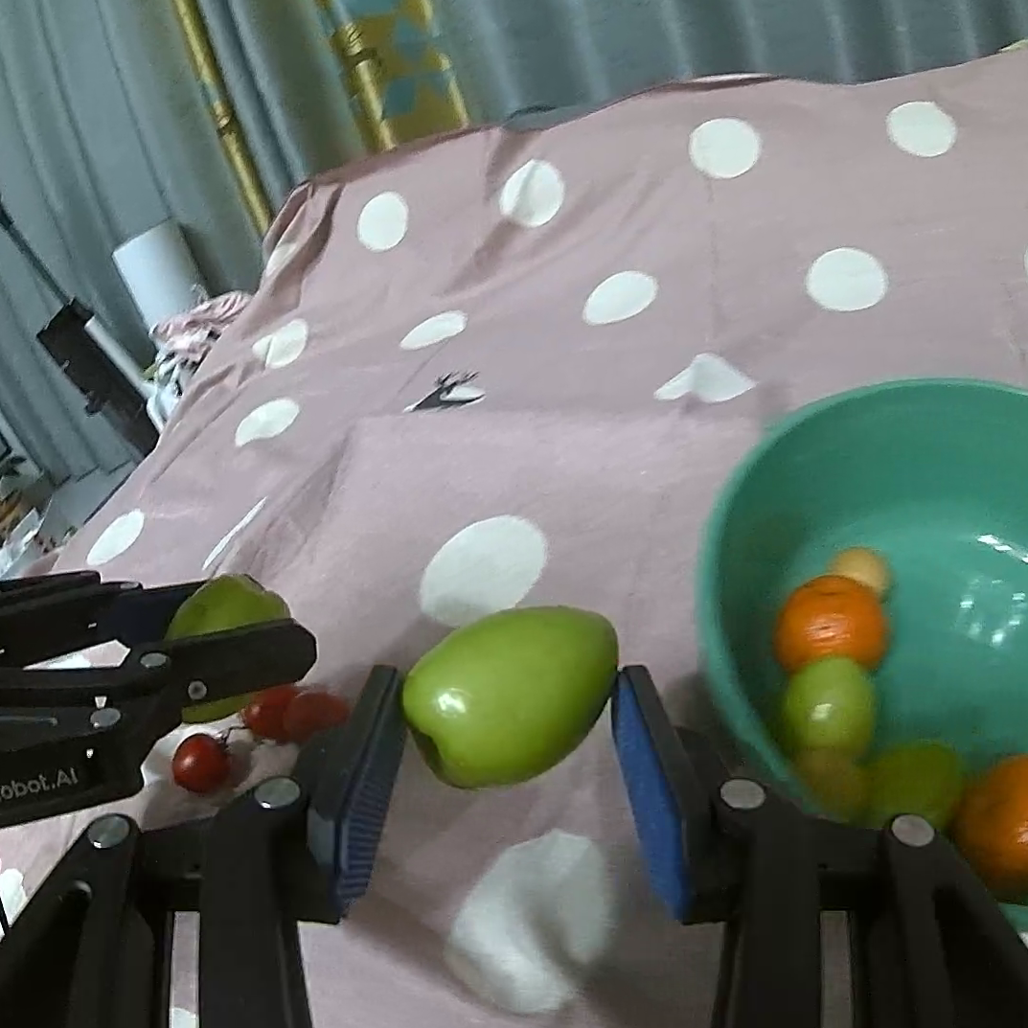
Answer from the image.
Which sits closer to the camera, the small pale yellow fruit located at (x=855, y=562) or the pink spotted cloth, in this frame?
the small pale yellow fruit
I'm about to grab the shiny green fruit located at (x=514, y=688). How wide is it?
approx. 4.2 cm
Identify the one closer to the camera: the tomato located at (x=200, y=766) or the shiny green fruit located at (x=514, y=688).
the shiny green fruit
